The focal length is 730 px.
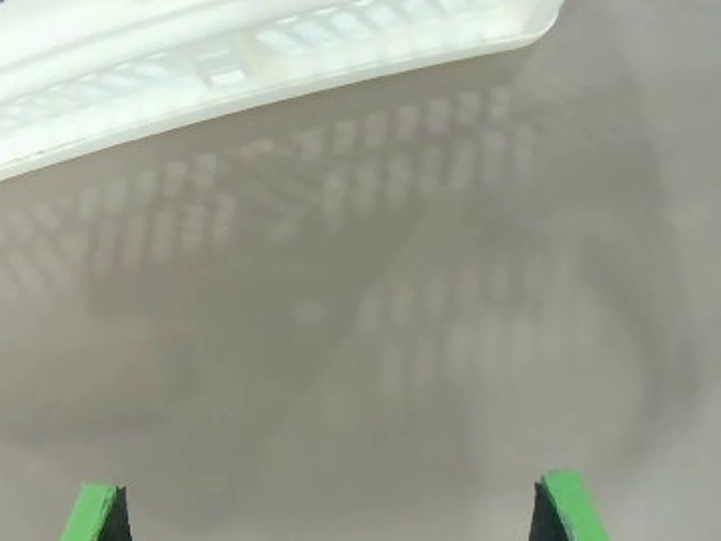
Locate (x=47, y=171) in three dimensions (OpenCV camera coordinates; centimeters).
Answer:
(-11.5, -3.8, 25.0)

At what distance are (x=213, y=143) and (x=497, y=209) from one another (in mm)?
102

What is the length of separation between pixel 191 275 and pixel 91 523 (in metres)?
0.143

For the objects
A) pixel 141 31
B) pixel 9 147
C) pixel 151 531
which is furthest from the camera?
pixel 151 531

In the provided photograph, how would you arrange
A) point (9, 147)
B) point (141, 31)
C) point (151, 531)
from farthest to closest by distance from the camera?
point (151, 531)
point (9, 147)
point (141, 31)

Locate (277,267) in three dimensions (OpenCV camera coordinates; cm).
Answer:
(-2.8, -0.1, 24.9)

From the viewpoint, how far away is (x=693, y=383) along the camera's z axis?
0.249 metres

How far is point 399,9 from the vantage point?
197 mm

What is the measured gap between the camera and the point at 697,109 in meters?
0.250

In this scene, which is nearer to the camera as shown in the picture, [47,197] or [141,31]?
[141,31]

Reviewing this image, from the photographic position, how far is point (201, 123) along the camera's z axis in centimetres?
25.0

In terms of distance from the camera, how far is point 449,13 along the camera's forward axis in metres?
0.210

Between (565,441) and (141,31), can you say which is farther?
(565,441)

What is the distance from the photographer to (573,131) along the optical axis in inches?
9.84

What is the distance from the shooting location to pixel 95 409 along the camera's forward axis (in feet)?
0.816

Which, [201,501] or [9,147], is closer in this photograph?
[9,147]

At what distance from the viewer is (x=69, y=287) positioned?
0.818 feet

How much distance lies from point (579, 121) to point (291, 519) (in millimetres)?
176

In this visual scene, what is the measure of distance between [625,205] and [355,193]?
97 mm

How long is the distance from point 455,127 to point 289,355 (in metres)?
0.098

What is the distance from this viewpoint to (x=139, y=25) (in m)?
0.156

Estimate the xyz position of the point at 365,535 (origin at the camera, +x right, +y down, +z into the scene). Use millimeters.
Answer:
(3, 95, 248)

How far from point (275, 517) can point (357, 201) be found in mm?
116
